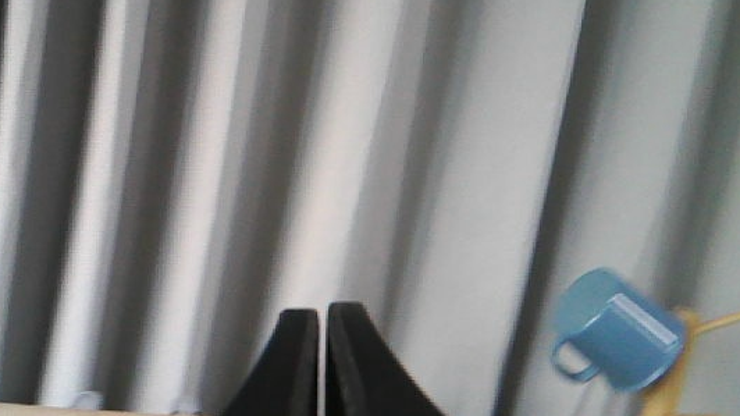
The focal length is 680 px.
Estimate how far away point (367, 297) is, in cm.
61.9
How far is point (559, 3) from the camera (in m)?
0.60
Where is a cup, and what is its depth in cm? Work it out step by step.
Pixel: (629, 340)
Edge pixels: (558, 302), (661, 374)
Size in pixels = √((661 − 558)² + (374 − 302)²) = 126 px
Physical size ≈ 11.0 cm
Depth = focal length × physical size / size in pixels = 680 × 11.0 / 126 = 59.4 cm
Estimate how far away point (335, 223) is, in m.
0.57
